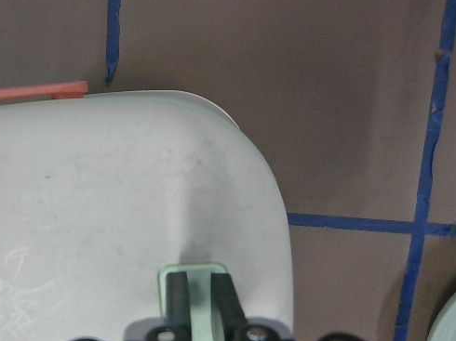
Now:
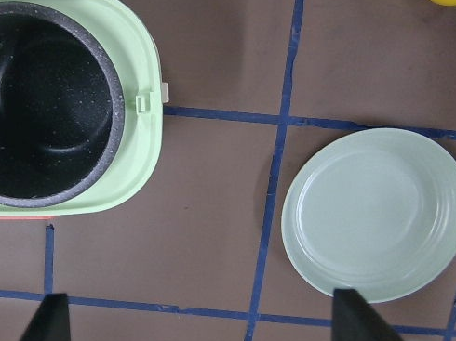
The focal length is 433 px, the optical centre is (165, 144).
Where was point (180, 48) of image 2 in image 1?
[273, 135]
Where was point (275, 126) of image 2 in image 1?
[408, 237]
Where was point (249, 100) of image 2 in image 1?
[371, 202]
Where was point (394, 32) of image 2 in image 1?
out of view
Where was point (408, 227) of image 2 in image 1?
out of view
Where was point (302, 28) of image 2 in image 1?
[447, 104]
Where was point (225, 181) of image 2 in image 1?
[337, 309]
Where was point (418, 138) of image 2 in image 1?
out of view
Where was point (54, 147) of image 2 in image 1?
hidden
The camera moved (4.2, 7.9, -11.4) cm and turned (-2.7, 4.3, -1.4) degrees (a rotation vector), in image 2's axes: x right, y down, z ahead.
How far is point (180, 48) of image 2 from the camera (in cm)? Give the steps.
Match in image 1: (273, 135)
Lens distortion: small
With the camera's turn undone = (273, 135) rotated by (2.7, -4.3, 1.4) degrees = (240, 117)
Disparity in y = 117 - 48 = 69 px
Pixels from centre = 117 - 144 = -27 px
Depth = (focal length * move down - pixels from centre * move ahead) / disparity = (433 * 7.9 - (-27) * (-11.4)) / 69 = (3420.7 - 307.8) / 69 = 3112.9 / 69 = 45.1 cm
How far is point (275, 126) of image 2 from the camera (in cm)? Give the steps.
Match in image 1: (408, 237)
Lens distortion: small
With the camera's turn undone = (408, 237) rotated by (2.7, -4.3, 1.4) degrees = (363, 218)
Disparity in y = 218 - 126 = 92 px
Pixels from centre = 218 - 144 = 74 px
Depth = (focal length * move down - pixels from centre * move ahead) / disparity = (433 * 7.9 - 74 * (-11.4)) / 92 = (3420.7 - (-843.6)) / 92 = 4264.3 / 92 = 46.4 cm
